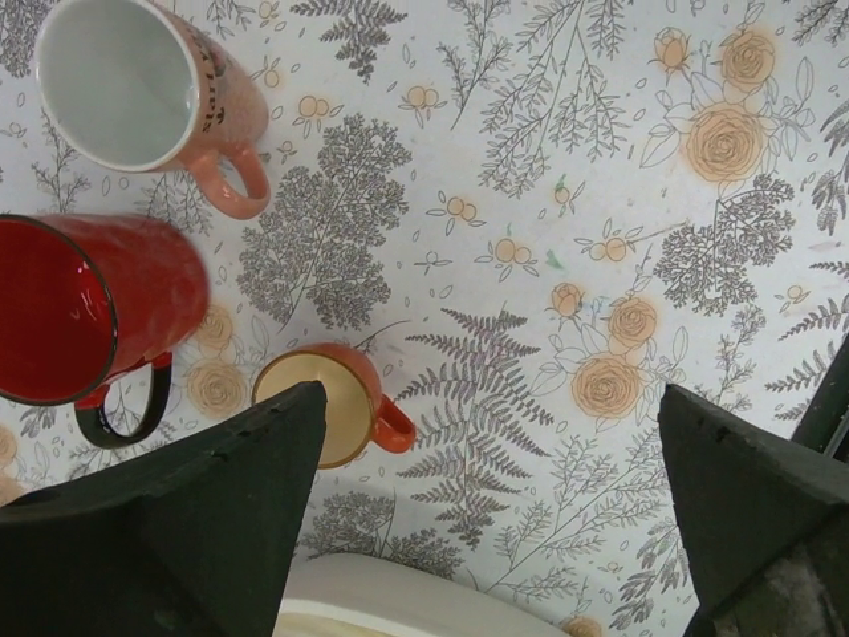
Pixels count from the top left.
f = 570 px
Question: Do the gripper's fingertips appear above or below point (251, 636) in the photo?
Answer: above

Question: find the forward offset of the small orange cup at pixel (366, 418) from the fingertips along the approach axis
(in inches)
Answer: 2.7 in

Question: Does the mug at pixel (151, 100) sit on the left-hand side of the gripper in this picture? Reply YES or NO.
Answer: YES

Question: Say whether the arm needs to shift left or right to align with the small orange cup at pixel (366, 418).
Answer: left

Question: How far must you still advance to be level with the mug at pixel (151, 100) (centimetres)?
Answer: 17.8 cm

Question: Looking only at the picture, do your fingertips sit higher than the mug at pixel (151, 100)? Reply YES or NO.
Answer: NO

